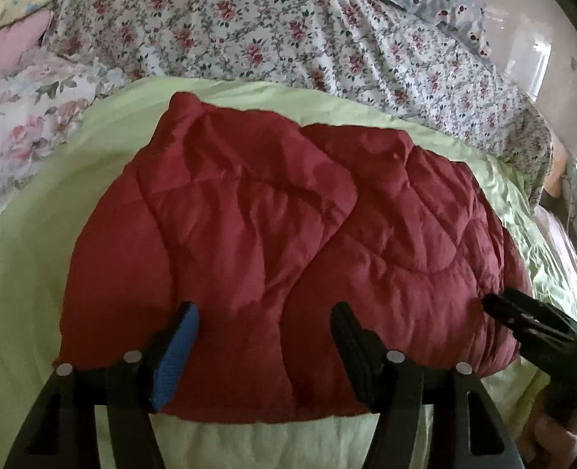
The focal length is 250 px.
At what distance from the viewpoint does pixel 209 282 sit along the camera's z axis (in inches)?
5.17

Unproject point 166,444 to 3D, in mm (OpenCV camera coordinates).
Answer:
(-90, 164, 128)

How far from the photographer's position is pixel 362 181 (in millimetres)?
218

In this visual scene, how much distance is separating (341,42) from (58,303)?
0.63 m

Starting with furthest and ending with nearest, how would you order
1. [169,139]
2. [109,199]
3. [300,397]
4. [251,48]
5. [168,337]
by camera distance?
[251,48], [169,139], [109,199], [300,397], [168,337]

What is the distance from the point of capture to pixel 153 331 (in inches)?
4.46

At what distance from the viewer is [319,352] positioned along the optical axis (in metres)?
0.12

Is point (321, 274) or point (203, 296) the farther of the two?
point (321, 274)

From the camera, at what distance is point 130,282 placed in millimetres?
123

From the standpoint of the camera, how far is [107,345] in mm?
104

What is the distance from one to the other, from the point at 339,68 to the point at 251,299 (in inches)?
21.01

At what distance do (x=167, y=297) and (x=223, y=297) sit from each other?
0.104ft

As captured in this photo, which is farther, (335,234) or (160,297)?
(335,234)

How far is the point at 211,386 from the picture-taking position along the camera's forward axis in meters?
0.11

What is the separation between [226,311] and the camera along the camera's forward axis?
12.6 cm

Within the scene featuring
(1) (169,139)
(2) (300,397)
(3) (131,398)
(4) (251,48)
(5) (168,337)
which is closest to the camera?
(3) (131,398)

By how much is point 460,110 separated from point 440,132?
0.11 metres

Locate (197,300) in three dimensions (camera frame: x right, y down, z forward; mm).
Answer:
(-48, 35, 126)

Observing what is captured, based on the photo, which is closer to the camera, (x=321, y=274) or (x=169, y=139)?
(x=321, y=274)

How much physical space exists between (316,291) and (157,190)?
127 mm

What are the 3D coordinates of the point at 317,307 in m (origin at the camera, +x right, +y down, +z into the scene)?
(0.017, 0.041, 0.138)

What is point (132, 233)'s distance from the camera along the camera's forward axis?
0.14m

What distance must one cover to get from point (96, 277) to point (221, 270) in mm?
79
